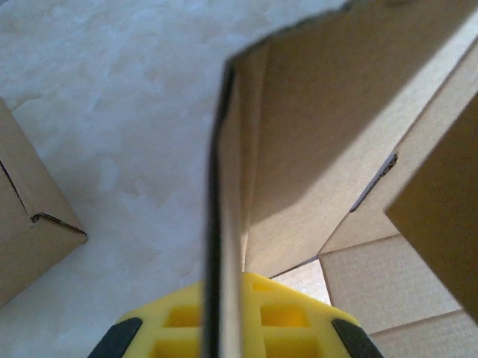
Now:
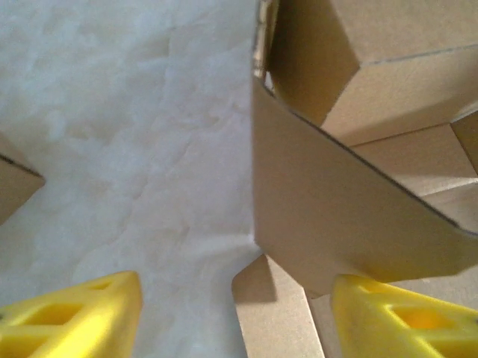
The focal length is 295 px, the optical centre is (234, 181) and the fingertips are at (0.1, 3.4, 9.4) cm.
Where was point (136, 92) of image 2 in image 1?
[198, 150]
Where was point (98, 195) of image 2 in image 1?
[143, 264]
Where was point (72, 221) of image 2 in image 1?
[110, 292]
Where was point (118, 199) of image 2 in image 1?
[164, 274]
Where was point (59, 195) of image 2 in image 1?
[100, 256]
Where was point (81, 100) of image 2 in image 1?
[138, 150]
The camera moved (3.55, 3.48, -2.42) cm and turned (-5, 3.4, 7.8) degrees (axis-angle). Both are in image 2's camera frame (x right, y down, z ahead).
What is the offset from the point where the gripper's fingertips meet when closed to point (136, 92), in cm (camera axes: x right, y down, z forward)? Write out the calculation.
Match in image 1: (198, 150)
Lens distortion: small
Without the rotation = (198, 150) rotated by (5, -3.4, -7.8) degrees = (174, 130)
Parallax in x = 174 - 136 = 38 px
Pixels from centre = 174 - 234 = -60 px
Depth = (focal length * move right - pixels from centre * move ahead) / parallax = (295 * 3.55 - (-60) * (-2.42)) / 38 = (1047.25 - 145.2) / 38 = 902.05 / 38 = 23.7 cm
Right of the camera = (x - centre x) * depth / focal length = (136 - 234) * 23.7 / 295 = -7.9 cm
Down from the camera = (y - centre y) * depth / focal length = (92 - 181) * 23.7 / 295 = -7.2 cm
Offset = (right, down, depth) - fingertips = (-7.9, -7.2, 23.7) - (0.1, 3.4, 9.4) = (-8.0, -10.6, 14.3) cm
Would closing now pinch that exact spot? no
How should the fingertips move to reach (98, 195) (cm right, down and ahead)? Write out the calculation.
Match in image 1: (143, 264)
Lens distortion: small
Without the rotation = (143, 264) rotated by (5, -3.4, -7.8) degrees = (136, 251)
Parallax in y = 251 - 195 = 56 px
Pixels from centre = 251 - 181 = 70 px
Depth = (focal length * move down - pixels from centre * move ahead) / parallax = (295 * 3.48 - 70 * (-2.42)) / 56 = (1026.6 - (-169.4)) / 56 = 1196 / 56 = 21.4 cm
Right of the camera = (x - centre x) * depth / focal length = (98 - 234) * 21.4 / 295 = -9.9 cm
Down from the camera = (y - centre y) * depth / focal length = (195 - 181) * 21.4 / 295 = 1.0 cm
Offset = (right, down, depth) - fingertips = (-9.9, 1.0, 21.4) - (0.1, 3.4, 9.4) = (-10.0, -2.4, 12.0) cm
Would closing now pinch that exact spot? no
